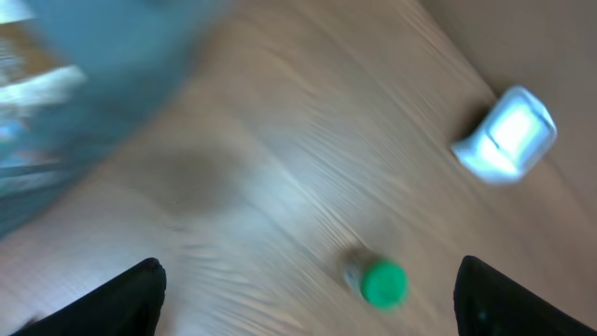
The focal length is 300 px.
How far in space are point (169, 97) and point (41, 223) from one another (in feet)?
0.75

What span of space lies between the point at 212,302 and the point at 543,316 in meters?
0.45

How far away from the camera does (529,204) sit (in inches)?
23.17

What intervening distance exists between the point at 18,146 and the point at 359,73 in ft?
1.55

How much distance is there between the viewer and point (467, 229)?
21.66 inches

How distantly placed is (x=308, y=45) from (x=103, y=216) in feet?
1.27

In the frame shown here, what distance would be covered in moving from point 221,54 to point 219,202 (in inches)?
8.49

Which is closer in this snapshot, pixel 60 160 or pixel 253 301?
pixel 60 160

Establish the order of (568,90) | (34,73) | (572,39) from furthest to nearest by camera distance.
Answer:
(568,90) → (572,39) → (34,73)

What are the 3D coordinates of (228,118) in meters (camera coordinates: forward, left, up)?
(0.445, 0.106, 0.075)

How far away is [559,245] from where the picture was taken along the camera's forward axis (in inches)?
23.91

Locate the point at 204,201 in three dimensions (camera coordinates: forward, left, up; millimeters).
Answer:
(435, 138, -46)

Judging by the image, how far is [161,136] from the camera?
1.385 feet

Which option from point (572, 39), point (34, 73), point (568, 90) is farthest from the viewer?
point (568, 90)

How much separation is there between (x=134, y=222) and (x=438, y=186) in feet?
1.61

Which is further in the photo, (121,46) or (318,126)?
(318,126)

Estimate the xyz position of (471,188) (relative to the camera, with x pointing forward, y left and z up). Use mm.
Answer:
(554, -314, -35)

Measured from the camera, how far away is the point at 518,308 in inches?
2.59

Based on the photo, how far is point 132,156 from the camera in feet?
1.35

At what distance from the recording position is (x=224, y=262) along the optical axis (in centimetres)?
44.1

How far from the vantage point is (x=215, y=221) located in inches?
17.26

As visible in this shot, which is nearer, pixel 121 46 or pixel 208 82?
pixel 121 46

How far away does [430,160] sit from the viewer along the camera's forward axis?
0.53 m
